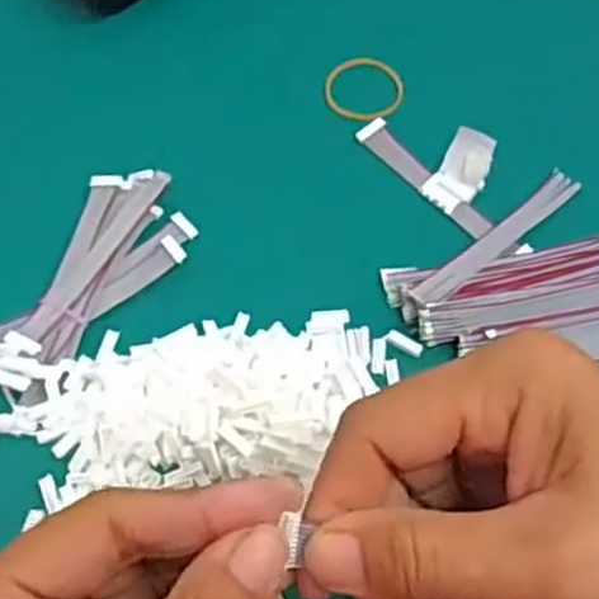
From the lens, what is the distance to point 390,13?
49.4 cm

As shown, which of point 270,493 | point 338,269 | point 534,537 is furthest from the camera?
point 338,269

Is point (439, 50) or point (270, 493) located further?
point (439, 50)

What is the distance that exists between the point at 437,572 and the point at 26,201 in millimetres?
378

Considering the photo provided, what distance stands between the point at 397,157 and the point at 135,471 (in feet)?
0.534

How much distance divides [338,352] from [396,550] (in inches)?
5.21

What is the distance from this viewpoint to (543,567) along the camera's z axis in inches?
7.33

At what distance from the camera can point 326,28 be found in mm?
502

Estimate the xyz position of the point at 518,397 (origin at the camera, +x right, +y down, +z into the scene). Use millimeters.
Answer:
(49, 22, 201)

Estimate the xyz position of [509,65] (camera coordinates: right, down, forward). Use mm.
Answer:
(116, -130, 492)

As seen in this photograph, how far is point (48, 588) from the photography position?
20.1cm

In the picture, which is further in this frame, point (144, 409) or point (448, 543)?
point (144, 409)

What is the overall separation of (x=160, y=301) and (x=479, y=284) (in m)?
0.120

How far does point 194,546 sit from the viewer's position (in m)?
0.209

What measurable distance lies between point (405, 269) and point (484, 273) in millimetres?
30

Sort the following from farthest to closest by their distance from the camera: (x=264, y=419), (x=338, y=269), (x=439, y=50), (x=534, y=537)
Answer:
(x=439, y=50), (x=338, y=269), (x=264, y=419), (x=534, y=537)

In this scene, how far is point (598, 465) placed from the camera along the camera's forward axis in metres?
0.190

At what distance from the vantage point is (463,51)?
0.494 metres

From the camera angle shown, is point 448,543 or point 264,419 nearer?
point 448,543

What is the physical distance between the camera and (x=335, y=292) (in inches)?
13.54

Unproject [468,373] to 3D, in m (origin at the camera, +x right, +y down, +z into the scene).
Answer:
(0.039, 0.017, 0.205)

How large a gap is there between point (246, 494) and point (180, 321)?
0.142 m

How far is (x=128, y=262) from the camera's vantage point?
0.352 meters
